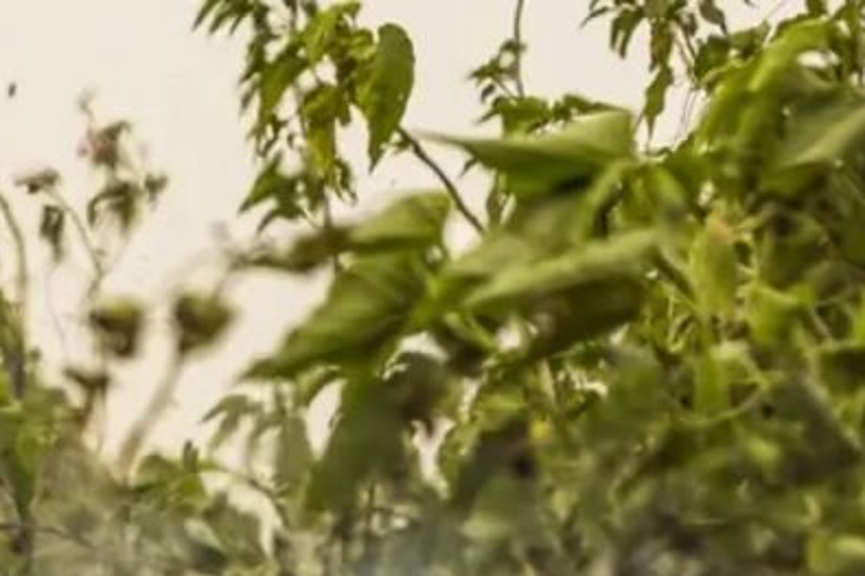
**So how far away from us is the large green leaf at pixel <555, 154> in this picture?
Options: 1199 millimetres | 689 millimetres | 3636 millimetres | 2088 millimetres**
3636 millimetres

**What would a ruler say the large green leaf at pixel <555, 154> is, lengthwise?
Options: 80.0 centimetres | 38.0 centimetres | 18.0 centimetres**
18.0 centimetres

